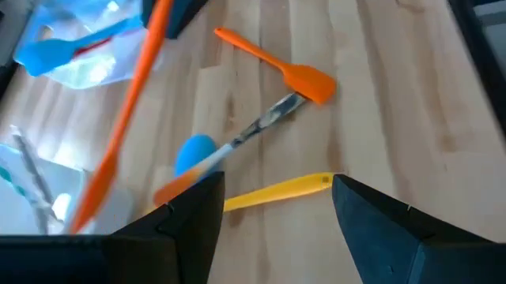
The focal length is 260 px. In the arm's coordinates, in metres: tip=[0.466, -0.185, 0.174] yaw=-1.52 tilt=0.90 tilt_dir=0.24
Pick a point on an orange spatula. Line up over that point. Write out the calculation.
Orange spatula: pixel (308, 81)
Going straight down, the gripper lands at: (304, 245)
Gap right in the image ≈ 0.025 m
Gap up in the image ≈ 0.174 m
Image right, in the arm's axes = (cos(yaw), sin(yaw)) = (cos(-1.52), sin(-1.52)) = (0.051, -0.999)
Image up, in the arm's axes = (-sin(yaw), cos(yaw)) = (0.999, 0.051)
Move = gap right × image right + gap up × image up = 0.025 × (0.051, -0.999) + 0.174 × (0.999, 0.051) = (0.175, -0.016) m
Goal = tip + move = (0.466, -0.185) + (0.175, -0.016) = (0.641, -0.201) m
Length of the move = √(0.175² + (-0.016)²) = 0.176 m
Lined up to begin with (within 0.02 m)? 0.176 ≥ 0.02, so no
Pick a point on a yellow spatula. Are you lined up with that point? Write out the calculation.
Yellow spatula: pixel (276, 191)
Going straight down, the gripper lands at: (304, 245)
Gap right in the image ≈ -0.022 m
Gap up in the image ≈ 0.049 m
Image right, in the arm's axes = (cos(yaw), sin(yaw)) = (cos(-1.52), sin(-1.52)) = (0.051, -0.999)
Image up, in the arm's axes = (-sin(yaw), cos(yaw)) = (0.999, 0.051)
Move = gap right × image right + gap up × image up = -0.022 × (0.051, -0.999) + 0.049 × (0.999, 0.051) = (0.048, 0.024) m
Goal = tip + move = (0.466, -0.185) + (0.048, 0.024) = (0.514, -0.161) m
Length of the move = √(0.048² + 0.024²) = 0.054 m
Lined up (within 0.02 m)? 0.054 ≥ 0.02, so no
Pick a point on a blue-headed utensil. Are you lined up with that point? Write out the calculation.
Blue-headed utensil: pixel (194, 152)
Going straight down, the gripper lands at: (304, 245)
Gap right in the image ≈ -0.114 m
Gap up in the image ≈ 0.104 m
Image right, in the arm's axes = (cos(yaw), sin(yaw)) = (cos(-1.52), sin(-1.52)) = (0.051, -0.999)
Image up, in the arm's axes = (-sin(yaw), cos(yaw)) = (0.999, 0.051)
Move = gap right × image right + gap up × image up = -0.114 × (0.051, -0.999) + 0.104 × (0.999, 0.051) = (0.098, 0.119) m
Goal = tip + move = (0.466, -0.185) + (0.098, 0.119) = (0.564, -0.066) m
Length of the move = √(0.098² + 0.119²) = 0.154 m
Lined up (within 0.02 m)? 0.154 ≥ 0.02, so no
